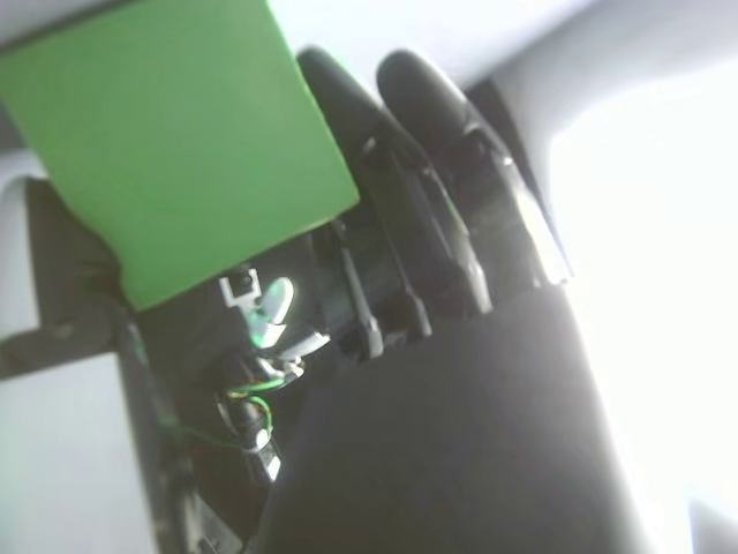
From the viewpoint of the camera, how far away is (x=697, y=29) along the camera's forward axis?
32.6cm

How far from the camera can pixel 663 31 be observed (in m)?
0.347
